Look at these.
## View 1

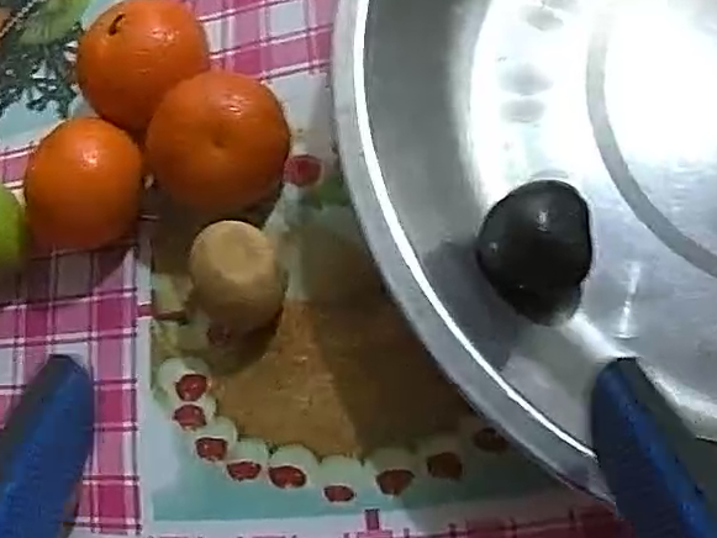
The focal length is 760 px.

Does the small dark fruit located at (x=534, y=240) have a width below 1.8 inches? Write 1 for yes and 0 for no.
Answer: 1
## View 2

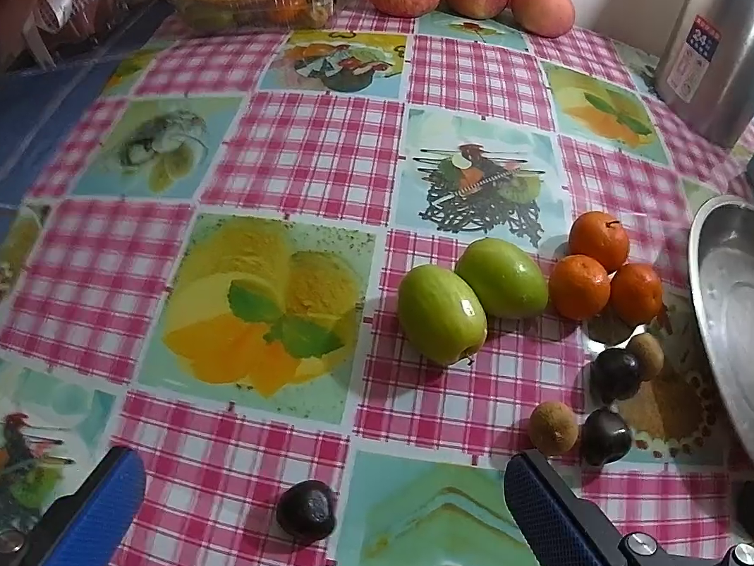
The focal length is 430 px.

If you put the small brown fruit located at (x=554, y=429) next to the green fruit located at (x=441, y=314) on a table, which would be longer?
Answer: the green fruit
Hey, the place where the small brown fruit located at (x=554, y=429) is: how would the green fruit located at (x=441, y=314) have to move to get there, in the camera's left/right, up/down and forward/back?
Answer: 2.1 inches right, 2.1 inches down, 0.6 inches back
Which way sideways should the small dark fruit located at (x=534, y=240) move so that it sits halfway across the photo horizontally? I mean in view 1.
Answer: left
